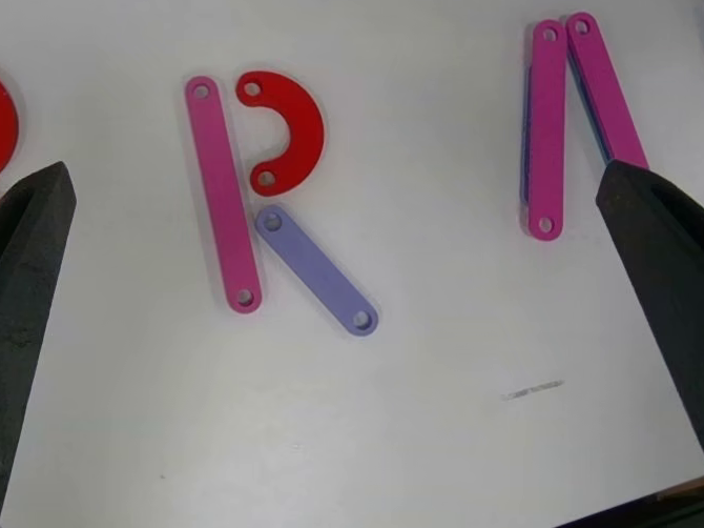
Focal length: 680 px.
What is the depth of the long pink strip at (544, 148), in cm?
40.5
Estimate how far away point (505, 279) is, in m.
0.384
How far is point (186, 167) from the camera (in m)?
0.365
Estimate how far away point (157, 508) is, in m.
0.339
